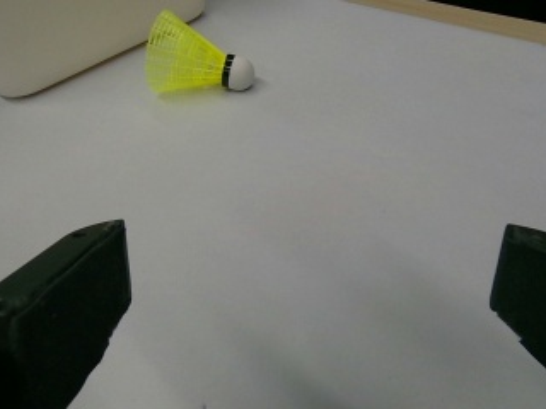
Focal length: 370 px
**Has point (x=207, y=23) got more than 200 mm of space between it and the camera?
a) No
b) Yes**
b) Yes

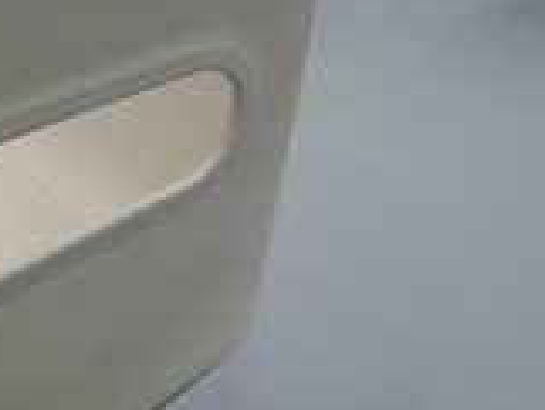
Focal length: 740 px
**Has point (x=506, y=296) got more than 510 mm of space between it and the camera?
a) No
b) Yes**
a) No

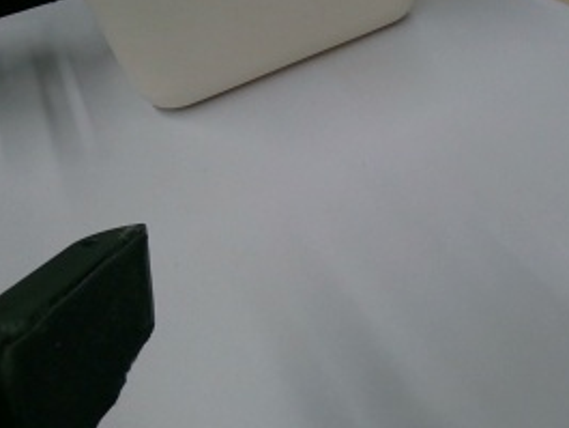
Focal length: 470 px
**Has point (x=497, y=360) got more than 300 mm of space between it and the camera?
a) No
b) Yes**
a) No

